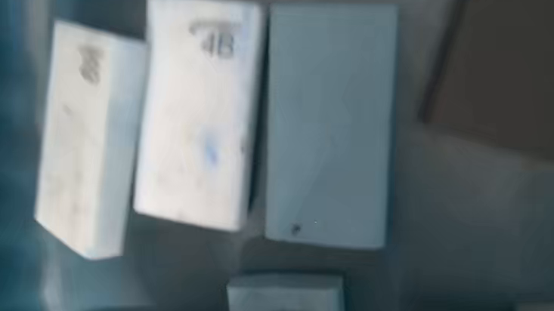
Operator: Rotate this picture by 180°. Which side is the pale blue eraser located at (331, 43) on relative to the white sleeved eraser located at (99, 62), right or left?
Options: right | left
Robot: left
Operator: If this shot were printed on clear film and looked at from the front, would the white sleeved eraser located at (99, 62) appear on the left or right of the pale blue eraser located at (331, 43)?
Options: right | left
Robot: left
